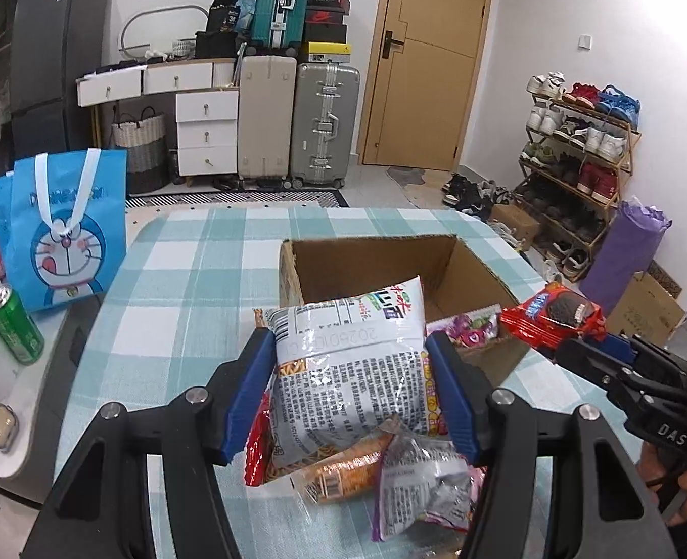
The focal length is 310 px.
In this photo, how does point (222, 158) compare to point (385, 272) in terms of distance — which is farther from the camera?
point (222, 158)

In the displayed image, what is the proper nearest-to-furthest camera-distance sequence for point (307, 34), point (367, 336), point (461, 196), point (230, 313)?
point (367, 336) → point (230, 313) → point (307, 34) → point (461, 196)

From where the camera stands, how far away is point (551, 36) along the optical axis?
1490mm

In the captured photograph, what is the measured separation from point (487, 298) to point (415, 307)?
11.85 inches

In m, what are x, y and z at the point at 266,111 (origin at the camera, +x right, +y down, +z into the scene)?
(-0.530, -1.130, 1.845)

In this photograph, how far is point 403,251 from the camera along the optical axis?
41.8cm

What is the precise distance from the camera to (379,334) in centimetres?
11.2

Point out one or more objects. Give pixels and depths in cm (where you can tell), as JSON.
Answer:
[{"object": "purple-edged pack", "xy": [420, 488], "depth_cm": 20.1}, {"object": "orange pack", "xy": [344, 476], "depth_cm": 23.8}, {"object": "table", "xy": [177, 291], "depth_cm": 45.6}, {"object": "green can", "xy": [13, 324]}, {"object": "white noodle packet", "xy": [354, 362], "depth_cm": 10.7}, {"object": "blue cartoon bag", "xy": [66, 235]}]

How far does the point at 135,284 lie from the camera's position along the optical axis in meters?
0.448

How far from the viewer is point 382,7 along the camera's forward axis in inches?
72.51

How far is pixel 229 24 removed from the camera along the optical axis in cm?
143.9

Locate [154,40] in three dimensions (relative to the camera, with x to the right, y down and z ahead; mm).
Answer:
(-1481, -1782, 1518)

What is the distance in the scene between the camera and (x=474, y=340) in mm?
326

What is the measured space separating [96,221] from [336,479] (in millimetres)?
631

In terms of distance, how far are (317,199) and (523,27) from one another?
2.458 meters

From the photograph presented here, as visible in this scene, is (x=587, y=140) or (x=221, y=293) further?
(x=587, y=140)

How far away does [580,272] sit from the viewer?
1.598 metres

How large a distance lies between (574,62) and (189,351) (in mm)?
2754
